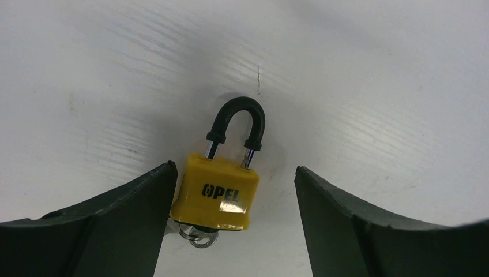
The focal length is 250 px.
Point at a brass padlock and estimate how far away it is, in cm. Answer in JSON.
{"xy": [211, 207], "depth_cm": 14.0}
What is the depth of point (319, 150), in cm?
17.3
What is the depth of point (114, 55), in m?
0.137
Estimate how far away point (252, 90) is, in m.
0.154
